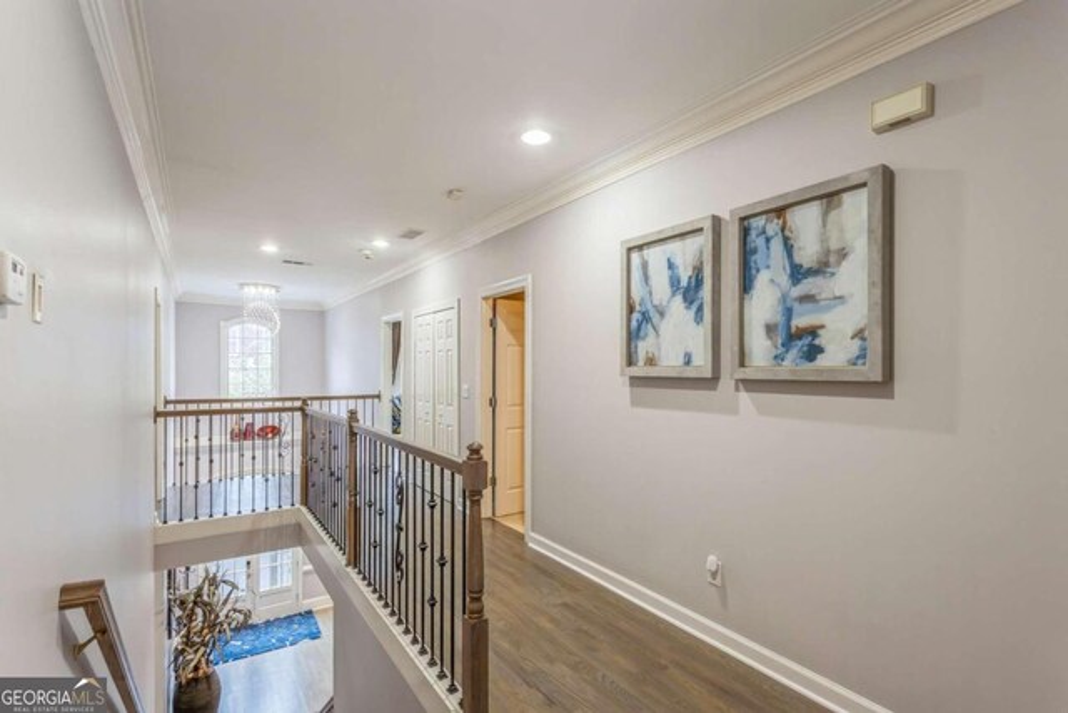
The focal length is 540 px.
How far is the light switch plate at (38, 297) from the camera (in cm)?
130.4
